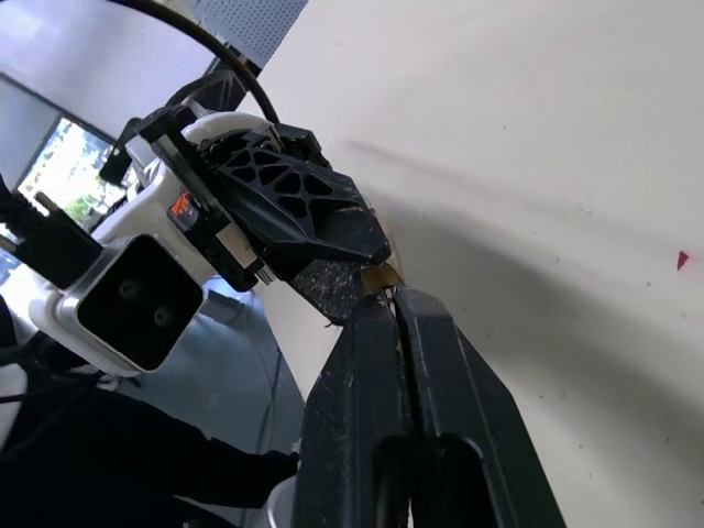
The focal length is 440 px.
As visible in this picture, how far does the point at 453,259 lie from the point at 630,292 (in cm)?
8.2

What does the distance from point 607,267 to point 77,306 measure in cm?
18.8

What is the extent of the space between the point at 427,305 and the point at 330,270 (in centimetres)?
7.7

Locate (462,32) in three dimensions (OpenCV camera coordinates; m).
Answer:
(0.080, -0.159, 0.296)

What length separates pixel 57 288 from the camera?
149mm

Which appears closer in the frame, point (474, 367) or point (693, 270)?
point (474, 367)

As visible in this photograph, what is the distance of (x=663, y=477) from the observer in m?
0.123

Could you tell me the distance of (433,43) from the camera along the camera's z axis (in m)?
0.316

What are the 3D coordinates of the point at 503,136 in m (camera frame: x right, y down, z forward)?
(0.083, -0.067, 0.229)

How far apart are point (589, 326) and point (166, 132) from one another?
0.161 metres

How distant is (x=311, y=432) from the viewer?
0.198 feet

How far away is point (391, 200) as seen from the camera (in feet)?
0.903

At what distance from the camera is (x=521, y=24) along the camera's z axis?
0.256 meters

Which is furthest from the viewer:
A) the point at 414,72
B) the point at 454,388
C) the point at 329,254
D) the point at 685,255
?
the point at 414,72

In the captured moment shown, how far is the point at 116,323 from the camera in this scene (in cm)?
15.1

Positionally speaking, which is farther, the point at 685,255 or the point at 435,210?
the point at 435,210

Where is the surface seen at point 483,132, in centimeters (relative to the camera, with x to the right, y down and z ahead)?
(7.6, -7.3, 24.1)

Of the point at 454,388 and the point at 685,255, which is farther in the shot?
the point at 685,255

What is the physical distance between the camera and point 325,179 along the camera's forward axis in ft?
0.401

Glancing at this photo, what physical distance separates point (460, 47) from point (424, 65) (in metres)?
0.030

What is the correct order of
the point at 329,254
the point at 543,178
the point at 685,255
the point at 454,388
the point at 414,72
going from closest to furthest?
the point at 454,388, the point at 329,254, the point at 685,255, the point at 543,178, the point at 414,72

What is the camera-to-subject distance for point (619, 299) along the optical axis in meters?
0.153

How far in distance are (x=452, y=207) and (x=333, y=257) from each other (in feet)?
0.454
